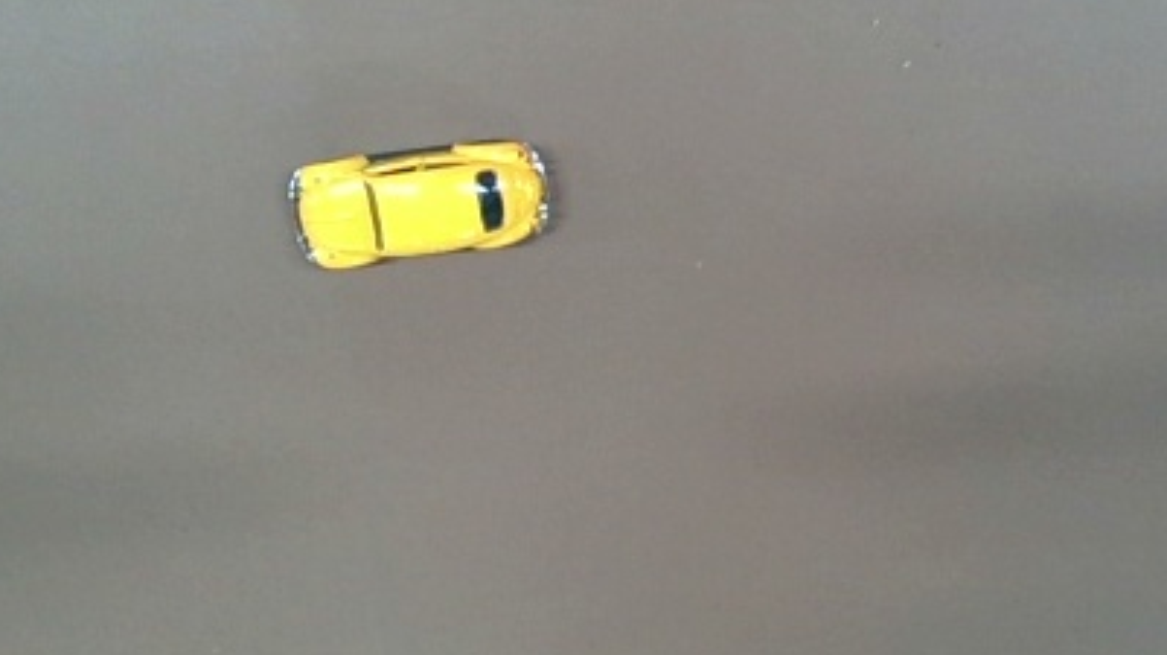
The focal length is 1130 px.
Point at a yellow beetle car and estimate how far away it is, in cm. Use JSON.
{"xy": [440, 199], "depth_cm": 47.5}
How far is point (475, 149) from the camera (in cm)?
48.9
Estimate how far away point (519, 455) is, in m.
0.538
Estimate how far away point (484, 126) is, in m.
0.501
